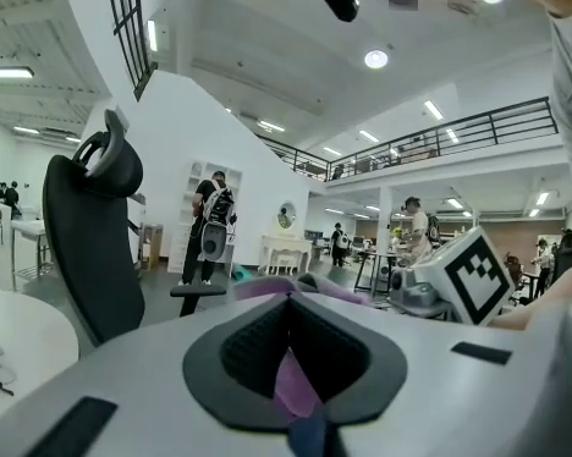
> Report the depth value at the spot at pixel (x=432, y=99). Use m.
3.751
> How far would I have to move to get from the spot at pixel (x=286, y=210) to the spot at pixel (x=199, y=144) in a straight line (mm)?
2063
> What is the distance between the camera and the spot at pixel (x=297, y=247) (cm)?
351.6
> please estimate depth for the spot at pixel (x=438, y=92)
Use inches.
134.2
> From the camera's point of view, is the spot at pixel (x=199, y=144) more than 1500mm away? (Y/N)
Y
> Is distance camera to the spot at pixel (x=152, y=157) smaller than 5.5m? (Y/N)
Y
